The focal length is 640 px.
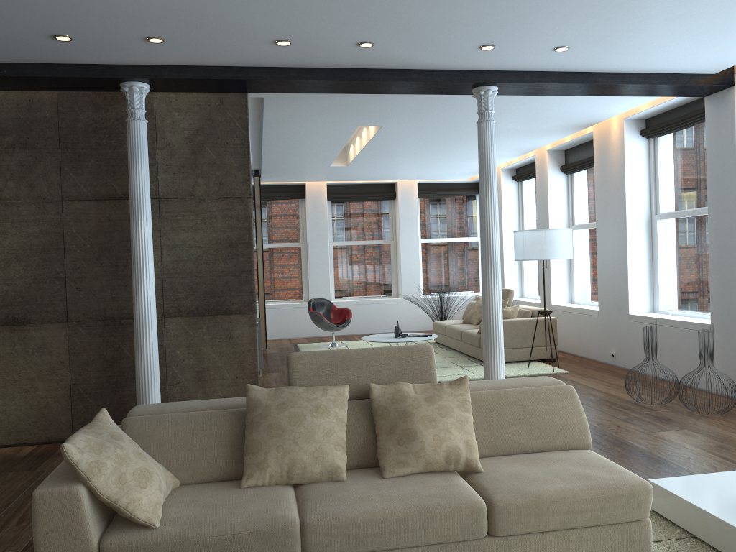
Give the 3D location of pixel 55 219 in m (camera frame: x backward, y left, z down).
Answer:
(-5.25, 2.57, -0.46)

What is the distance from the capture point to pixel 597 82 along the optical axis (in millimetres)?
5590

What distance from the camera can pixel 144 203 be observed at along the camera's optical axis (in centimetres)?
510

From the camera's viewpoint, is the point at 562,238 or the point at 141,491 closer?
the point at 141,491

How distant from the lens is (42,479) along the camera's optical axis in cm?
437

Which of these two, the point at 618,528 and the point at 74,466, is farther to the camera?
the point at 618,528

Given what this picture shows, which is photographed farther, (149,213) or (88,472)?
(149,213)

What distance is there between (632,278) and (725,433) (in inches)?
120

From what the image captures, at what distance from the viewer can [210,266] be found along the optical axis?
546cm

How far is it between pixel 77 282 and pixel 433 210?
29.0 ft

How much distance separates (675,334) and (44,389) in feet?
20.1

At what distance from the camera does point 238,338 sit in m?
5.51

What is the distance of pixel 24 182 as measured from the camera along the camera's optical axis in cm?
520

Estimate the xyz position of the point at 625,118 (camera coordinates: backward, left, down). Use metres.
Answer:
(-7.54, -3.05, -1.87)

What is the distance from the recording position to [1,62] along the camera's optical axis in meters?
4.76

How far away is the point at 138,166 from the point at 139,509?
3.27 meters

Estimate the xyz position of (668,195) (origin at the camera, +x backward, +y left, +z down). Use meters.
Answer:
(-7.39, -3.49, -0.93)

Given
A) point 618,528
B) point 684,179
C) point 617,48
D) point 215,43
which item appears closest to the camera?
point 618,528

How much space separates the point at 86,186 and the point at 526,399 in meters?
3.96

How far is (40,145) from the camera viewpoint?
522cm

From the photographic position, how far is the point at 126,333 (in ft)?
17.6

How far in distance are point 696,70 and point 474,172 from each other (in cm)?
608

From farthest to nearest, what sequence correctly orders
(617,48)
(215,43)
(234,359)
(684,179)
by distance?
(684,179) → (234,359) → (617,48) → (215,43)
